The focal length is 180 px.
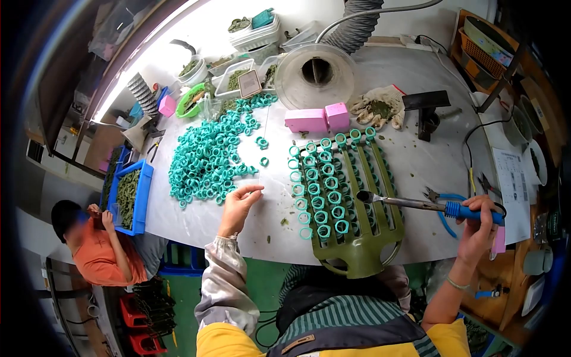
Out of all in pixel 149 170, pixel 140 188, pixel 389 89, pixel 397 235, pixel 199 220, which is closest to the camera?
pixel 397 235

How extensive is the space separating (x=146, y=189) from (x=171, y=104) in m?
0.51

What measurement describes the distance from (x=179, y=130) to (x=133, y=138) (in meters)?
0.34

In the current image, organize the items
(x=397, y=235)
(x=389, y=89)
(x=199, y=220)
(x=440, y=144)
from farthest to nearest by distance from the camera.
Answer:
(x=199, y=220)
(x=389, y=89)
(x=440, y=144)
(x=397, y=235)

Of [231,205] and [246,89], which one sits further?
[246,89]

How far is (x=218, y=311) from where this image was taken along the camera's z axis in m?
0.27

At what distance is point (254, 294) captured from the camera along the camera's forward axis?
1.14 metres

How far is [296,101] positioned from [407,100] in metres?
0.32

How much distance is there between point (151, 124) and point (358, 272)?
3.794ft

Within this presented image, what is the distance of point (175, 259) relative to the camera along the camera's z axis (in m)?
1.41

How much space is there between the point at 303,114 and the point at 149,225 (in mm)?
794

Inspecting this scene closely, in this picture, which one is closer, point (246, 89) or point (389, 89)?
point (389, 89)

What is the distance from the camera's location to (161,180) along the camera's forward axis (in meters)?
0.69

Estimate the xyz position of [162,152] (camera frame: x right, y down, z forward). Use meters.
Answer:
(-0.680, -0.177, 0.753)

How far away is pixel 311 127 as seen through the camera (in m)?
0.50

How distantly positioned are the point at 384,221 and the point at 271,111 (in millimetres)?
492

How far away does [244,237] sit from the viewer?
48.6 centimetres

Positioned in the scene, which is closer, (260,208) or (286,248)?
(286,248)

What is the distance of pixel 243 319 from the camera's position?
0.29 meters

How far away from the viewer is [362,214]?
14.46 inches

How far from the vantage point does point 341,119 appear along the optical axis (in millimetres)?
446

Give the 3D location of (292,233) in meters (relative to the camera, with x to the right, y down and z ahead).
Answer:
(-0.005, 0.115, 0.446)

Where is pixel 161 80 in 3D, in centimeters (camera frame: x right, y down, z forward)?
(-92.7, -74.5, 86.1)
